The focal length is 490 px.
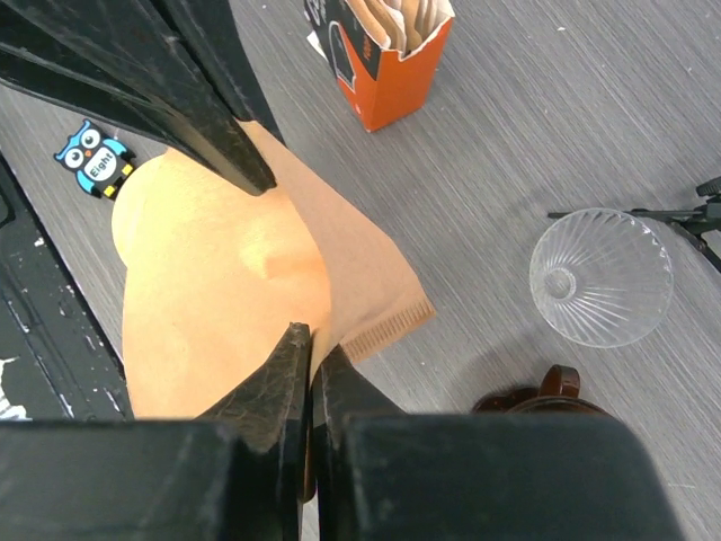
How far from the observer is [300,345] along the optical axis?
0.393 ft

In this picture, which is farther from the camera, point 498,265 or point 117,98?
point 498,265

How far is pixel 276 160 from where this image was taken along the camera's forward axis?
126 mm

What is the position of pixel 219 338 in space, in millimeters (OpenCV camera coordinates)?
(-47, 23, 158)

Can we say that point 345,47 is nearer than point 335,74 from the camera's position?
Yes

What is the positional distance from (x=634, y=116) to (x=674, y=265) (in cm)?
13.1

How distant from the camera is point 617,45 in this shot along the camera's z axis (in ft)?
1.454

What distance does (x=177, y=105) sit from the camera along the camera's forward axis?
0.102 metres

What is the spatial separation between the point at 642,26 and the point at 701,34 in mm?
48

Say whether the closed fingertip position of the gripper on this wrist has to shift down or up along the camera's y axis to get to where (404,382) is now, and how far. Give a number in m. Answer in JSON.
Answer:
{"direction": "down", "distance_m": 0.076}

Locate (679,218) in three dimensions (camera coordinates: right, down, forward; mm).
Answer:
(250, -41, 404)

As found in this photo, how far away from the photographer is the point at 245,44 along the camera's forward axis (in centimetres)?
44.8

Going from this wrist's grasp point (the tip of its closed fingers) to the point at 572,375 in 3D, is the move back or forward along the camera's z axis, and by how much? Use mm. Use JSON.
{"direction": "forward", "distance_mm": 201}

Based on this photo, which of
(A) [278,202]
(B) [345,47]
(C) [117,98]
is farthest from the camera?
(B) [345,47]

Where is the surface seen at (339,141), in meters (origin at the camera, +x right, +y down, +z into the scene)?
(-0.020, -0.116, 0.439)

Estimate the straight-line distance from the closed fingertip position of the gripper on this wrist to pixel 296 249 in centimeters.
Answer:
2.7

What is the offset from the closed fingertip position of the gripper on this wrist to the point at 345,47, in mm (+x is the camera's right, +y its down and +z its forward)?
(4, -188, 221)

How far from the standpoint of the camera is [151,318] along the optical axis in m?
0.162

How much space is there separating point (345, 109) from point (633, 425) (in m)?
0.363

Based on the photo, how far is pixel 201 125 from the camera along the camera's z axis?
0.110m

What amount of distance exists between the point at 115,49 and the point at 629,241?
0.364 meters

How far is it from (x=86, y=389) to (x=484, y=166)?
40.9cm

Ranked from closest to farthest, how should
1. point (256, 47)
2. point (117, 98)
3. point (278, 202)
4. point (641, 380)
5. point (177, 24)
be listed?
point (177, 24), point (117, 98), point (278, 202), point (641, 380), point (256, 47)

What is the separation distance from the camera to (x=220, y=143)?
0.384 feet

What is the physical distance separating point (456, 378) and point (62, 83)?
14.47 inches

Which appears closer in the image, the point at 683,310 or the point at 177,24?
the point at 177,24

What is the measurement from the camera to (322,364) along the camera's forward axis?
10.7 centimetres
